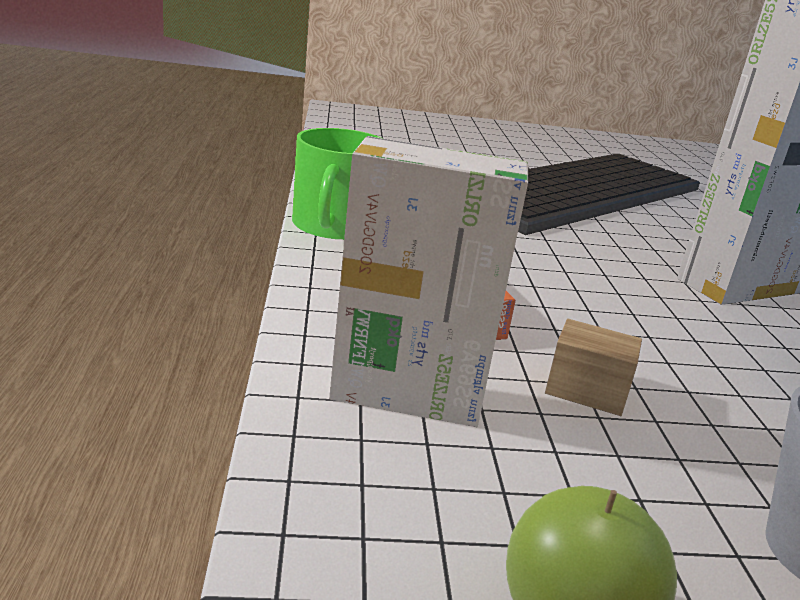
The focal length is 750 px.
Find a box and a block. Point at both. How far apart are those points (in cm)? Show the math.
Box: at (424, 277), depth ≈ 41.3 cm
Block: at (593, 366), depth ≈ 47.4 cm
Difference in the image plane ≈ 12.2 cm
Depth difference = 47.4 - 41.3 = 6.1 cm
Distance = √(difference in the image plane² + depth difference²) = √(12.2² + 6.1²) = 13.6 cm
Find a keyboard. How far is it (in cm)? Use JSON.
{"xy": [595, 190], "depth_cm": 86.9}
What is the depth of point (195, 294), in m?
2.026
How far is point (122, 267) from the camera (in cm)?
211.7
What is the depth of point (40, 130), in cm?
316.3
